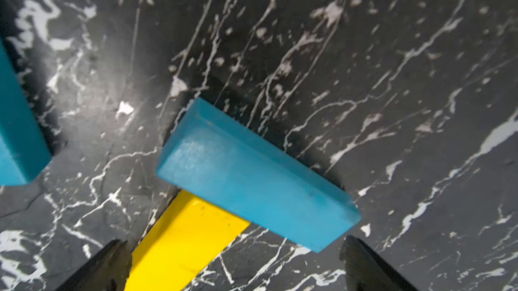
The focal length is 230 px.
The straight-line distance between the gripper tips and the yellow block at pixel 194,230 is 2.2 cm.
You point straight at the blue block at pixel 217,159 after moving 0.8 cm to the left and 3.7 cm up.
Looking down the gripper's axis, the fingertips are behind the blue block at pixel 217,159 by 0.7 cm.
